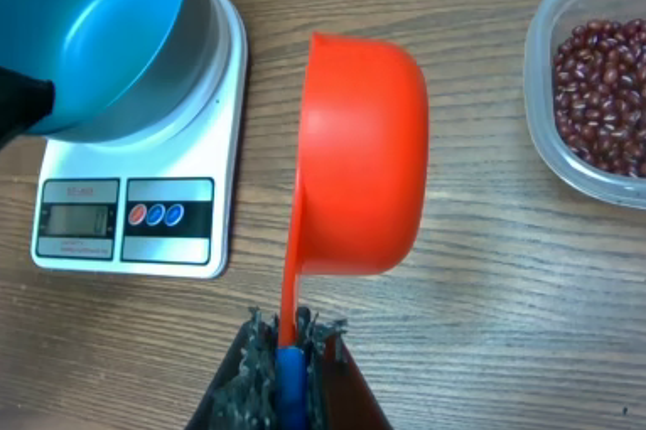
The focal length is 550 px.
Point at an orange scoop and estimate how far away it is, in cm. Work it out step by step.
Pixel: (363, 137)
Edges: (296, 189), (422, 203)
Apparent span = sqrt((422 - 296)^2 + (203 - 189)^2) = 127 px
Actual span ≈ 2.5 cm
Depth = focal length * actual span / apparent span = 550 * 2.5 / 127 = 10.8 cm
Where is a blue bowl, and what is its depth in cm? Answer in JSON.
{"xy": [93, 19], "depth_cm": 39.9}
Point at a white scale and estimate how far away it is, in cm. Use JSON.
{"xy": [134, 201], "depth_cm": 36.6}
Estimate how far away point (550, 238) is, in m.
0.293
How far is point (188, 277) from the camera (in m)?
0.344
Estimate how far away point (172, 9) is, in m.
0.379
